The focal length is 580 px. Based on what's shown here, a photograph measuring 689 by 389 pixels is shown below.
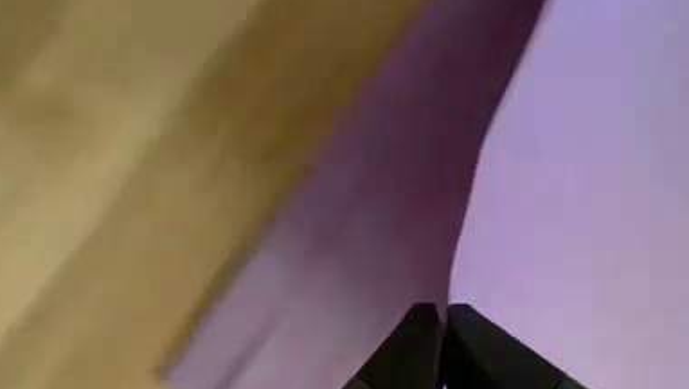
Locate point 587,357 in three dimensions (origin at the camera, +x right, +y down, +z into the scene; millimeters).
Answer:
(87, 58, 200)

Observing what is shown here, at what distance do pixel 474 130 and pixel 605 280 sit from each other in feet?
0.245

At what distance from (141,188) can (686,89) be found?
0.508ft

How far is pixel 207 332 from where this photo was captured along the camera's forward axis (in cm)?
16.9

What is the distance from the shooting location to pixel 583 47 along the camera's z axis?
0.156 metres

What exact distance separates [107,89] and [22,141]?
23 millimetres

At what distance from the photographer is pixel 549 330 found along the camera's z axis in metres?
0.191

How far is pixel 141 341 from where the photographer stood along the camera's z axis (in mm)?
167

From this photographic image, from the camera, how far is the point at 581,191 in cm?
17.3

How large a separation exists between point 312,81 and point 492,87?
0.158 feet

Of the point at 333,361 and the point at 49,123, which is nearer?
the point at 49,123

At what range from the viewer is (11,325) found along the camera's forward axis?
0.157m

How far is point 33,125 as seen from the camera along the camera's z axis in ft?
0.459

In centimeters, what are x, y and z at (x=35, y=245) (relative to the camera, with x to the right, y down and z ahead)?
(-7.7, 1.3, 15.1)

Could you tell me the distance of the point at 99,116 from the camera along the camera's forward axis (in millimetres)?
142

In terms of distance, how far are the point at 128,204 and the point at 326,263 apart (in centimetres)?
5.4

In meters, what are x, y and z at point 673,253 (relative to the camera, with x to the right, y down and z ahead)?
(0.112, 0.020, 0.189)

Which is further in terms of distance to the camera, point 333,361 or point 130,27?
point 333,361

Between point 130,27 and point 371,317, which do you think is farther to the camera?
point 371,317

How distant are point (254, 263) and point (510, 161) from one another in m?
0.078

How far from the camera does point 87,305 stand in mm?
159
